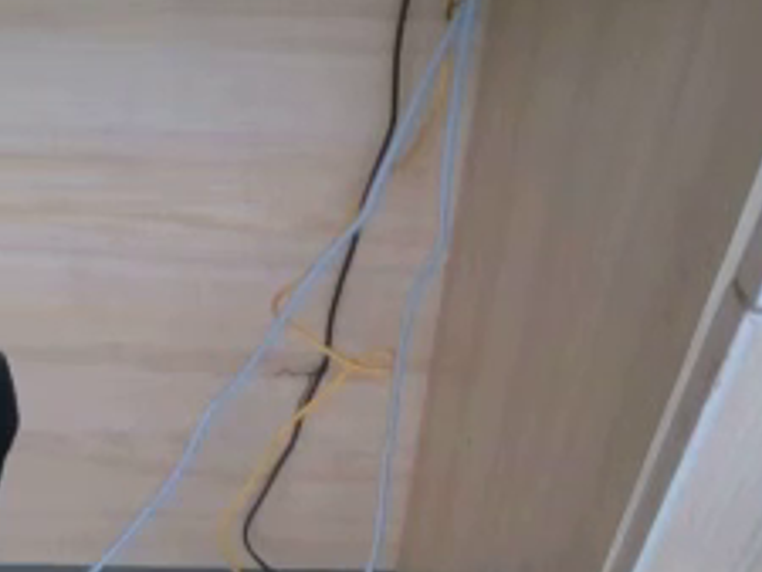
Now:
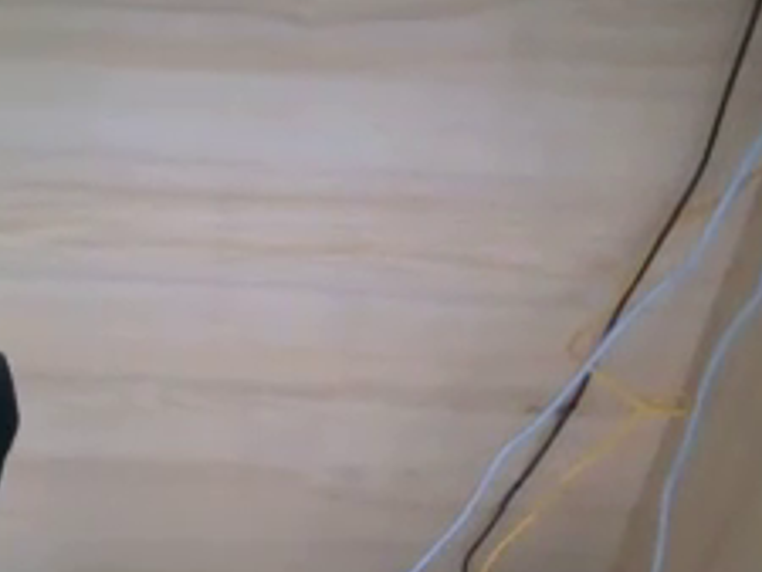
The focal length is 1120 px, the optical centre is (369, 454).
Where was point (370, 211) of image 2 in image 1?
[76, 169]
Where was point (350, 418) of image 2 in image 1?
[104, 381]
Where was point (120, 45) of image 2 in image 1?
out of view
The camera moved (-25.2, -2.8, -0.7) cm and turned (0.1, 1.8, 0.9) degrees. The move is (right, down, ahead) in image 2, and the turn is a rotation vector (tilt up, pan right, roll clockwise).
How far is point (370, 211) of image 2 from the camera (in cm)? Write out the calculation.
In image 1: (76, 169)
Lens distortion: small
Corrected for the turn = (76, 169) rotated by (-0.1, -1.8, -0.9) degrees = (34, 174)
Shift in x = 34 - 370 = -336 px
Pixels from centre = 34 - 369 = -335 px
Depth = (focal length · move right - pixels from centre · move ahead) / shift = (1120 · (-25.2) - (-335) · (-0.7)) / (-336) = (-28224 - 234.5) / (-336) = -28458.5 / (-336) = 84.7 cm
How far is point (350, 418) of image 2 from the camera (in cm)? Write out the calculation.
In image 1: (104, 381)
Lens distortion: small
Corrected for the turn = (104, 381) rotated by (-0.1, -1.8, -0.9) degrees = (65, 387)
Shift in x = 65 - 350 = -285 px
Pixels from centre = 65 - 369 = -304 px
Depth = (focal length · move right - pixels from centre · move ahead) / shift = (1120 · (-25.2) - (-304) · (-0.7)) / (-285) = (-28224 - 212.8) / (-285) = -28436.8 / (-285) = 99.8 cm
